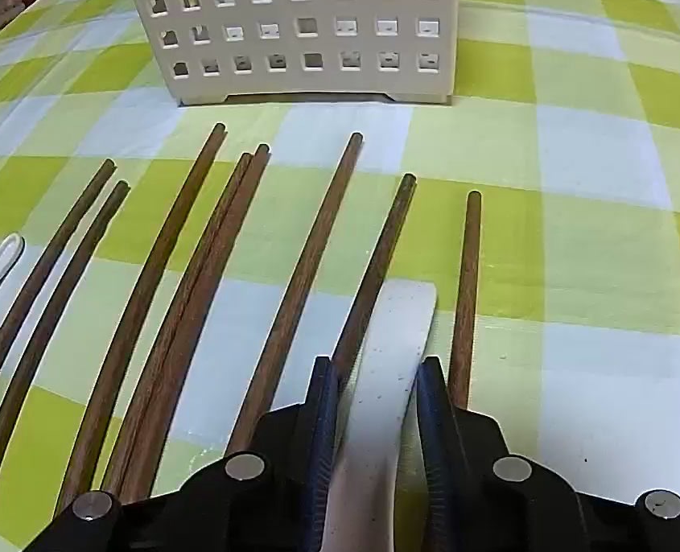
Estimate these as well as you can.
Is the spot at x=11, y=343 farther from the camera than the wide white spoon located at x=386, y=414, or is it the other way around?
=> the spot at x=11, y=343
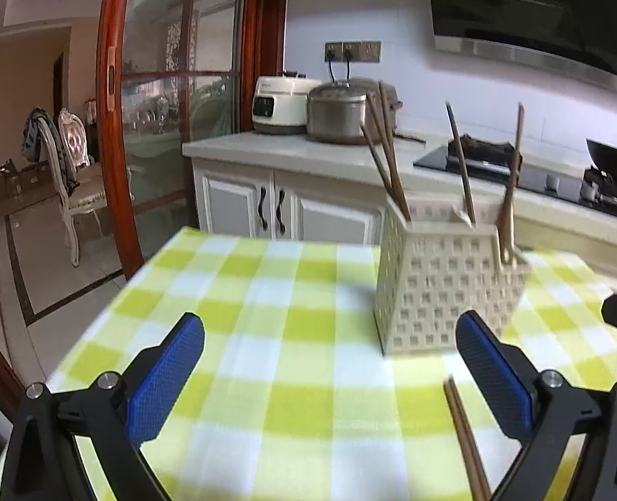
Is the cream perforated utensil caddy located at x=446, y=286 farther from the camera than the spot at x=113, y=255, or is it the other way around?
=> the spot at x=113, y=255
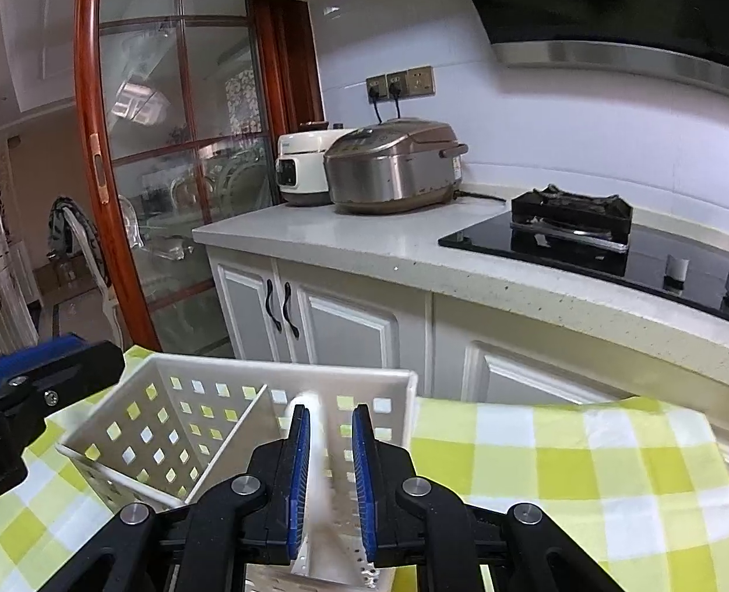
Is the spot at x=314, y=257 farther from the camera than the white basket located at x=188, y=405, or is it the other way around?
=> the spot at x=314, y=257
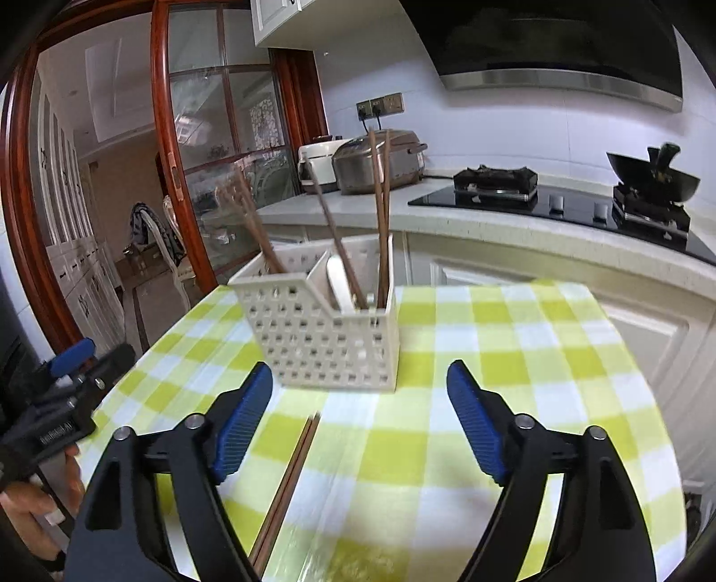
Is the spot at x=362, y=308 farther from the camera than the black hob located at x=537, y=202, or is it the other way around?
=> the black hob located at x=537, y=202
